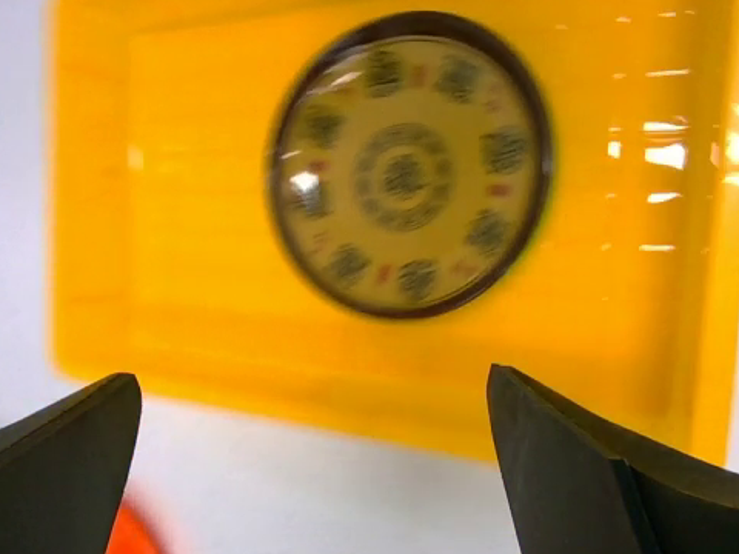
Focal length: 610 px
Order the yellow plastic bin @ column 208, row 162 and the brown-gold plate @ column 408, row 173 by distance to the camera: which is closest?
A: the yellow plastic bin
B: the brown-gold plate
-> B
Quick one: depth of pixel column 471, row 285?
A: 297 mm
B: 168 mm
-> A
Identify the one closer to the camera: pixel column 633, row 66 or pixel column 262, row 533.
A: pixel column 262, row 533
B: pixel column 633, row 66
-> B
Compute the depth of pixel column 668, row 68 in camera coordinates.
A: 134 mm
B: 280 mm
-> B
